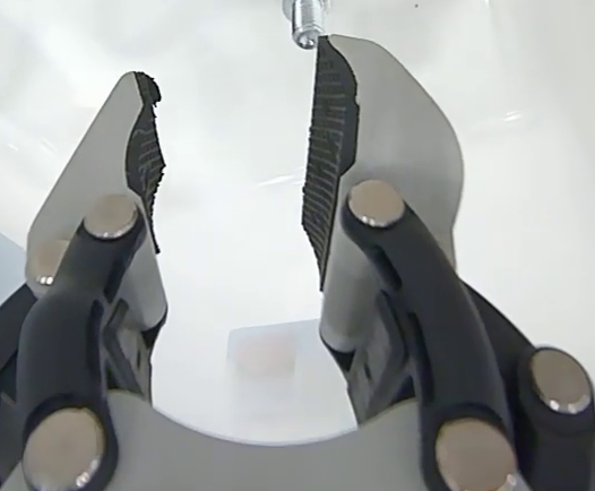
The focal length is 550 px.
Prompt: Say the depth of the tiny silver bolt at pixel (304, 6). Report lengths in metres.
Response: I'd estimate 0.128 metres.

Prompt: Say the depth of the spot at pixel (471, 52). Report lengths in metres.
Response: I'd estimate 0.149 metres.

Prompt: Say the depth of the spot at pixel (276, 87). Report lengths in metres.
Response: I'd estimate 0.164 metres.

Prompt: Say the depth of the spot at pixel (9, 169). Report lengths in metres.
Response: I'd estimate 0.204 metres.

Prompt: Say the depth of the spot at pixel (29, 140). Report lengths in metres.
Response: I'd estimate 0.190 metres.

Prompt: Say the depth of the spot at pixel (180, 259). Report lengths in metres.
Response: I'd estimate 0.256 metres.

